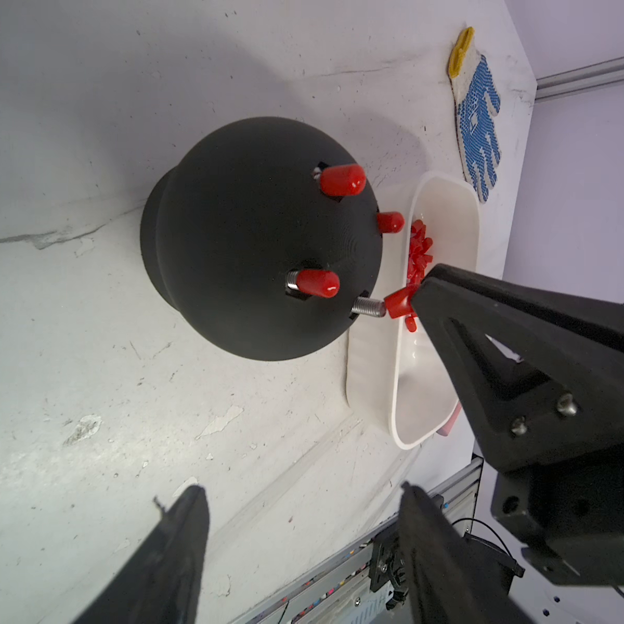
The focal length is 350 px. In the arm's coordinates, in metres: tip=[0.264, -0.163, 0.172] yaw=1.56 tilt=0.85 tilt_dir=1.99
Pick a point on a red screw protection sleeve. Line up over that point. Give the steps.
Red screw protection sleeve: at (398, 306)
Spot straight below the gripper: (116, 371)
Error right in the picture ~ 0.080 m
Error up in the picture ~ 0.040 m
Picture right, in the arm's axes = (cos(yaw), sin(yaw)) = (cos(1.56), sin(1.56)) = (0.011, 1.000)
Picture up, in the arm's axes = (-sin(yaw), cos(yaw)) = (-1.000, 0.011)
Move = error right * picture right + error up * picture up = 0.080 * (0.011, 1.000) + 0.040 * (-1.000, 0.011) = (-0.039, 0.080) m
Target = tip + move = (0.264, -0.163) + (-0.039, 0.080) = (0.225, -0.083) m
Length of the move = sqrt((-0.039)**2 + 0.080**2) = 0.089 m
Lined up before moving (within 0.02 m)? 0.089 >= 0.02, so no
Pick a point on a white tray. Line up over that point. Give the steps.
White tray: at (471, 226)
Spot straight below the gripper: (116, 371)
Error right in the picture ~ 0.354 m
Error up in the picture ~ 0.088 m
Picture right, in the arm's axes = (cos(yaw), sin(yaw)) = (cos(1.56), sin(1.56)) = (0.011, 1.000)
Picture up, in the arm's axes = (-sin(yaw), cos(yaw)) = (-1.000, 0.011)
Move = error right * picture right + error up * picture up = 0.354 * (0.011, 1.000) + 0.088 * (-1.000, 0.011) = (-0.084, 0.355) m
Target = tip + move = (0.264, -0.163) + (-0.084, 0.355) = (0.180, 0.192) m
Length of the move = sqrt((-0.084)**2 + 0.355**2) = 0.365 m
Lined up before moving (within 0.02 m)? 0.365 >= 0.02, so no
